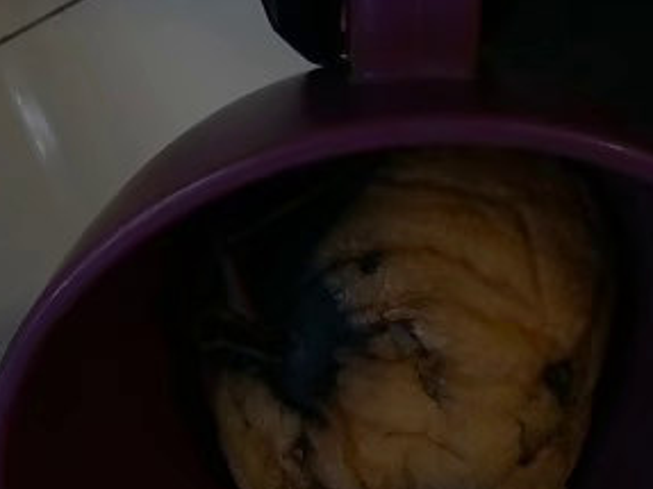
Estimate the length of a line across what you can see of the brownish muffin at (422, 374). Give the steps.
Physical size ≈ 5.6 cm
Edges: (221, 442), (605, 314)
Apparent size = √((605 - 221)² + (442 - 314)²) = 405 px
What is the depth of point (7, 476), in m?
0.105
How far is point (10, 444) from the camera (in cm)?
10.3
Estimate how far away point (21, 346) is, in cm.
9.5
